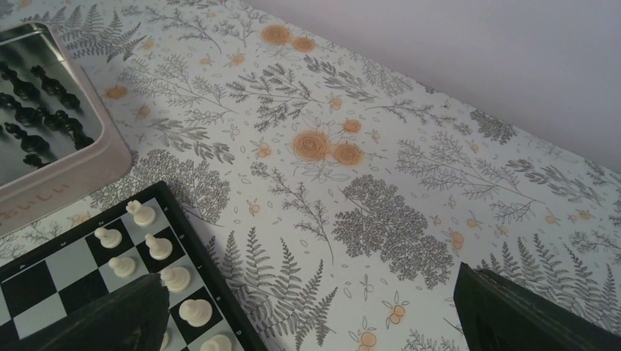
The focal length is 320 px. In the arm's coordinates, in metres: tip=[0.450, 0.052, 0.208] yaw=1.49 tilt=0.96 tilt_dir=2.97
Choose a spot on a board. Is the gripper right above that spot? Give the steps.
Board: pixel (61, 276)
Going straight down, the gripper lands at: (292, 330)
Offset right in the image ~ -0.191 m
Offset up in the image ~ 0.036 m
Image right, in the arm's axes = (cos(yaw), sin(yaw)) = (cos(1.49), sin(1.49)) = (0.081, 0.997)
Image up, in the arm's axes = (-sin(yaw), cos(yaw)) = (-0.997, 0.081)
Move = offset right * image right + offset up * image up = -0.191 * (0.081, 0.997) + 0.036 * (-0.997, 0.081) = (-0.051, -0.188) m
New position = tip + move = (0.450, 0.052) + (-0.051, -0.188) = (0.399, -0.136) m
Distance to move = sqrt((-0.051)**2 + (-0.188)**2) = 0.195 m
Lined up (within 0.02 m)? 0.195 >= 0.02, so no
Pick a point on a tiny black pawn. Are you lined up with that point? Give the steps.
Tiny black pawn: pixel (33, 145)
Going straight down, the gripper lands at: (292, 330)
Offset right in the image ~ -0.264 m
Offset up in the image ~ 0.159 m
Image right, in the arm's axes = (cos(yaw), sin(yaw)) = (cos(1.49), sin(1.49)) = (0.081, 0.997)
Image up, in the arm's axes = (-sin(yaw), cos(yaw)) = (-0.997, 0.081)
Move = offset right * image right + offset up * image up = -0.264 * (0.081, 0.997) + 0.159 * (-0.997, 0.081) = (-0.180, -0.250) m
New position = tip + move = (0.450, 0.052) + (-0.180, -0.250) = (0.270, -0.198) m
Distance to move = sqrt((-0.180)**2 + (-0.250)**2) = 0.308 m
Lined up (within 0.02 m)? 0.308 >= 0.02, so no
